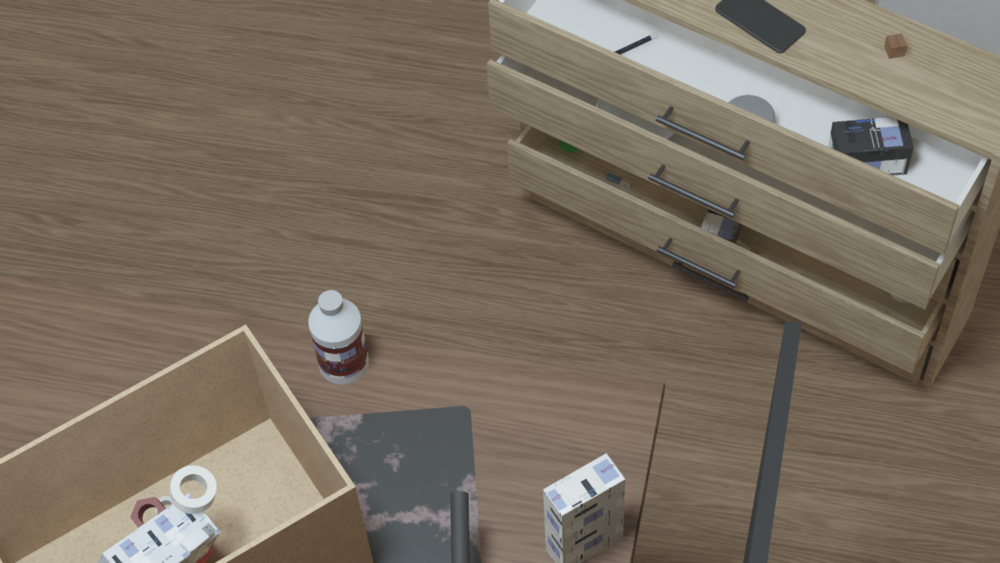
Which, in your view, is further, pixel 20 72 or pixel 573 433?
pixel 20 72

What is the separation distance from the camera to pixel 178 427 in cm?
224.3

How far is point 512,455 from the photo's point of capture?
2.31m

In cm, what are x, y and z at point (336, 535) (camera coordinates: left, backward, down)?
(19.0, -211.2, 29.5)

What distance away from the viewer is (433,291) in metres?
3.52

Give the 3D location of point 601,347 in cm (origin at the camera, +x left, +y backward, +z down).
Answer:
(-19.1, -343.9, 12.5)

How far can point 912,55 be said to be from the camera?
2.88 meters

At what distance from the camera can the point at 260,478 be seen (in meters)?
2.31

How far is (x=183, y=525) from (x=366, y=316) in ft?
4.61

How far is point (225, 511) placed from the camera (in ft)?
7.49

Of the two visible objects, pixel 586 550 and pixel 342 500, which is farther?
pixel 586 550

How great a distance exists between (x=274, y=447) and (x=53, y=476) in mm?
294

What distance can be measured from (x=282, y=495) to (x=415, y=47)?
1.75 m

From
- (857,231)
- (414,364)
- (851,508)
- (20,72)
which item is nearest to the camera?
(414,364)

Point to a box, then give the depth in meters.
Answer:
(584, 512), 2.112 meters

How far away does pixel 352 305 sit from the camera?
2.31m

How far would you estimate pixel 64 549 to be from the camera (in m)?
2.26

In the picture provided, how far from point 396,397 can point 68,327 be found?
46.2cm
